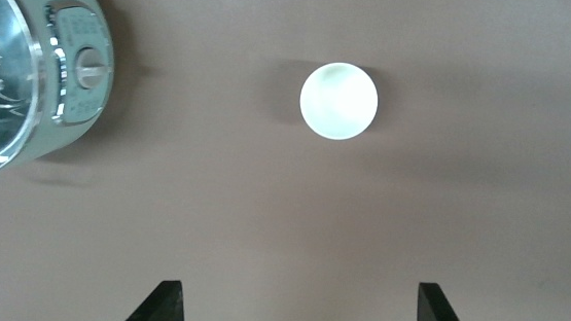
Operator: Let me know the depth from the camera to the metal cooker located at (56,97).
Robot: 362 millimeters from the camera.
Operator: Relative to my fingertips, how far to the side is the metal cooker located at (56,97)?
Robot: Should be 236 millimeters to the left.
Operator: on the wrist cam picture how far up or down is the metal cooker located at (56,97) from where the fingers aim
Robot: Roughly 96 millimeters up.
